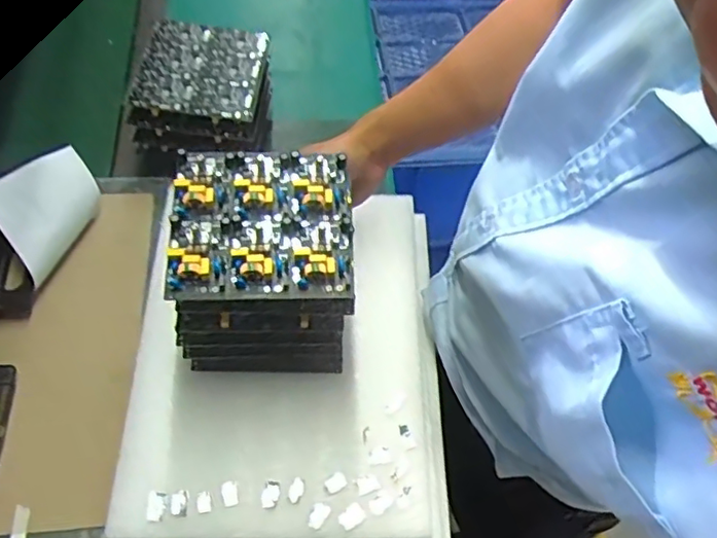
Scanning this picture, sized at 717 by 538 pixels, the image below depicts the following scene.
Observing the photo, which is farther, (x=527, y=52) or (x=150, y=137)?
(x=150, y=137)

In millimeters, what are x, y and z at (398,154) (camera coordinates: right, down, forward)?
(38, -108, 597)

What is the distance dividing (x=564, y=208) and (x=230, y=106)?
1.371ft

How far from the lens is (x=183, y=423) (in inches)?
21.43

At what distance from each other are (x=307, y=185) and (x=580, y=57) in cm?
25.0

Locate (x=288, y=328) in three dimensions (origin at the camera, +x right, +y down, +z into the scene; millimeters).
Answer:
(-58, 49, 519)

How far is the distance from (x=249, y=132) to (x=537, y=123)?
14.93 inches

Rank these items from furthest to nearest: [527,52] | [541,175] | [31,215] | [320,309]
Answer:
[31,215] → [527,52] → [320,309] → [541,175]

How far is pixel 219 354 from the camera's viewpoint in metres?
0.550

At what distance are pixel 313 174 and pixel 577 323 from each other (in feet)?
0.903

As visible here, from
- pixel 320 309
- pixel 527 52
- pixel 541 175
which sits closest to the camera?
pixel 541 175

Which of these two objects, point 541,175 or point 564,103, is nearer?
point 564,103

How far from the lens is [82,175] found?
66.0cm

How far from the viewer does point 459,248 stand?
473 millimetres

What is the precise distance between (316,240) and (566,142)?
0.679 ft

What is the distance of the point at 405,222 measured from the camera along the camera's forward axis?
28.89 inches

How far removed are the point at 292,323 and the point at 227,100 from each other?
0.280 metres

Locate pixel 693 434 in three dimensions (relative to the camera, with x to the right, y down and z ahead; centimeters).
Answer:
(13.6, 6.7, 25.6)

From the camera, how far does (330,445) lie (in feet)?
1.831

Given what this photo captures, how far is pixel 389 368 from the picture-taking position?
1.961 feet

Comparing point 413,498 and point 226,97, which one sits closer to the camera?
point 413,498

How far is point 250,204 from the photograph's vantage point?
497mm

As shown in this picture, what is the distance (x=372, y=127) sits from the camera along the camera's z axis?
0.574 m
